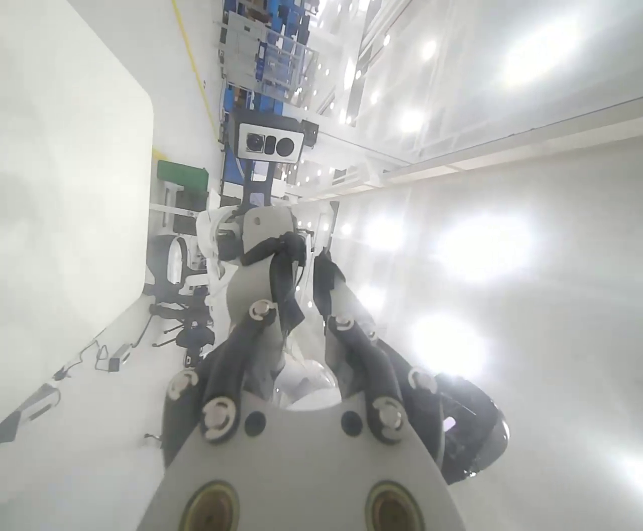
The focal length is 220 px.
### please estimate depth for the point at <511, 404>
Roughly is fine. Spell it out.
four hundred twenty-four centimetres

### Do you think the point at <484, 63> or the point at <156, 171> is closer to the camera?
the point at <156, 171>

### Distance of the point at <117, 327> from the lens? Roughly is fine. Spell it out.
two hundred five centimetres

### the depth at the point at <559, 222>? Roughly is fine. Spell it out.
three hundred ninety-five centimetres

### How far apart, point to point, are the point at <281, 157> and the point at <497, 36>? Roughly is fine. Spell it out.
seven hundred ninety-nine centimetres

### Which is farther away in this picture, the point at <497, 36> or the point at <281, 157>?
the point at <497, 36>

